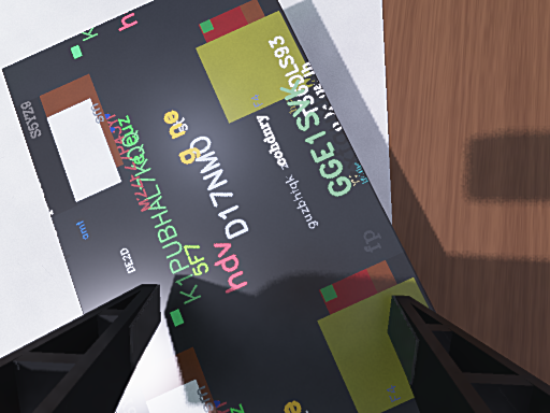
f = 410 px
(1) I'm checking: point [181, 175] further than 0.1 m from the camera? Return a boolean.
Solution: True
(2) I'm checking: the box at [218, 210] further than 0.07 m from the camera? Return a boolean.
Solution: True
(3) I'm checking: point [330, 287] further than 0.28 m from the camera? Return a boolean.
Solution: False
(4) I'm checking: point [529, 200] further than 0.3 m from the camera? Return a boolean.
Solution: False
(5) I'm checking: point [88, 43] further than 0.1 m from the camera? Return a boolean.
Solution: True
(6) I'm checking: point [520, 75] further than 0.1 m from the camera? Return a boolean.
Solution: True
